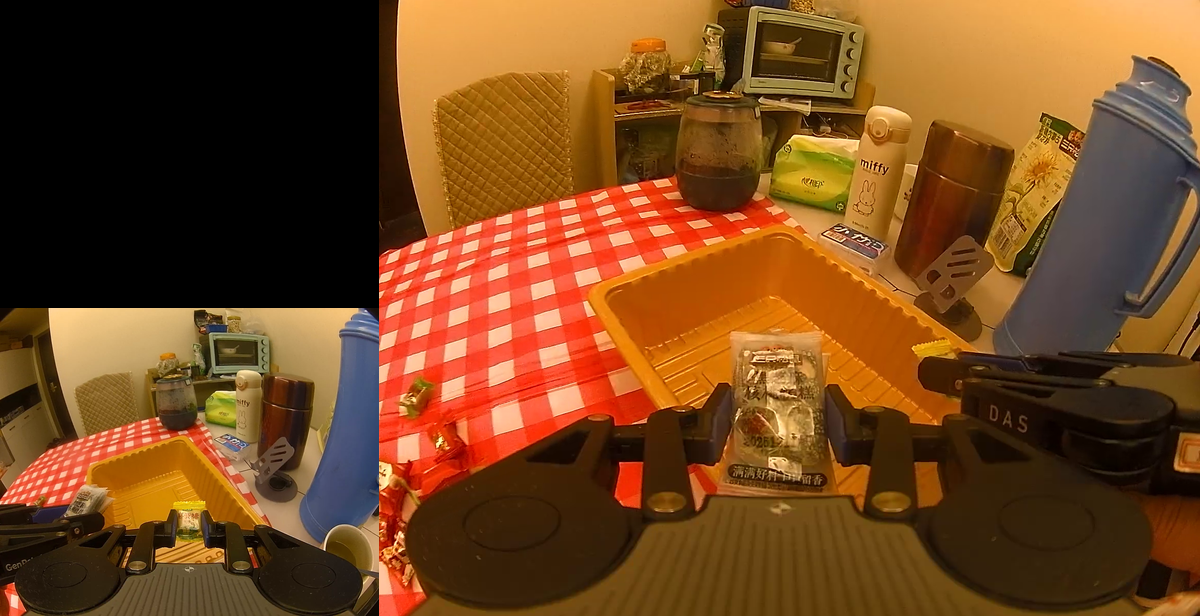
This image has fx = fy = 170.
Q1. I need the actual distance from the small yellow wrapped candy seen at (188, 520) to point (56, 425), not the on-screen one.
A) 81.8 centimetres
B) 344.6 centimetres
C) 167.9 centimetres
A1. B

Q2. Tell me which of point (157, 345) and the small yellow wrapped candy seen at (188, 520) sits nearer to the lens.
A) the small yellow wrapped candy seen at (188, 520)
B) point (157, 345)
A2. A

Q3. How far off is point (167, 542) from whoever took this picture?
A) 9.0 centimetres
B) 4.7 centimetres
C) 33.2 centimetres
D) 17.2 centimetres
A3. A

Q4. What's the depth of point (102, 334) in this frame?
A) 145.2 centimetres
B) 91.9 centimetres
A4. B

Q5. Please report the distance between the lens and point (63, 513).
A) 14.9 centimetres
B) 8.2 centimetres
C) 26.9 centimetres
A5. A

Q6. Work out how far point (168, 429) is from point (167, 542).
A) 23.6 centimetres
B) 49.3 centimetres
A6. B

